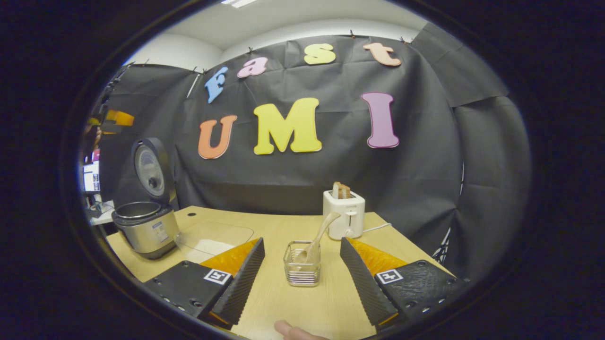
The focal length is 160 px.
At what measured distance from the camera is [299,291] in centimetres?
25.4

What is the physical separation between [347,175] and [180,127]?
51.06 inches

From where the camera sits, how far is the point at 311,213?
2.511 ft

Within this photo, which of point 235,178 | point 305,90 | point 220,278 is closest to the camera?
point 220,278

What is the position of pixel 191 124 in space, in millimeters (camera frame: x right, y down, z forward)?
(-837, -522, 896)

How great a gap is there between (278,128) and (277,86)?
32.4cm

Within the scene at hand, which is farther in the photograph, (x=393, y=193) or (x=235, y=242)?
(x=393, y=193)

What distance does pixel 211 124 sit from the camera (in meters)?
0.84

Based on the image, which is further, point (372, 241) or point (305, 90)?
point (305, 90)

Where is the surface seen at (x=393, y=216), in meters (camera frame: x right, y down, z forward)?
(0.461, 0.177, 0.661)

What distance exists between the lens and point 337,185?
583mm

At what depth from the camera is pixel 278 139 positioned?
74.2 cm

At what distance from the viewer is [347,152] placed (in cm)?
65.7

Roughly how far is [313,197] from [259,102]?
2.230 feet

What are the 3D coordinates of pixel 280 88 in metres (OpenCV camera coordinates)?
(-0.115, -0.621, 0.720)

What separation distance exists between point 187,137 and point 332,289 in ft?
4.29

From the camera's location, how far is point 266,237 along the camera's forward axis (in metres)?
0.54

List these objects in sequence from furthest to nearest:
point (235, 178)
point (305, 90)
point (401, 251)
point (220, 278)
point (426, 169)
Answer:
point (235, 178) → point (305, 90) → point (426, 169) → point (401, 251) → point (220, 278)

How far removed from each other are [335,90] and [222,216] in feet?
3.07

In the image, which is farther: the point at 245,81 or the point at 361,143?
the point at 245,81

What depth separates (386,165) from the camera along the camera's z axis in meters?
0.63

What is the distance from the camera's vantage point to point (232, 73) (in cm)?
79.9

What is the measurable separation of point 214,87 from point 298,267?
4.492 feet
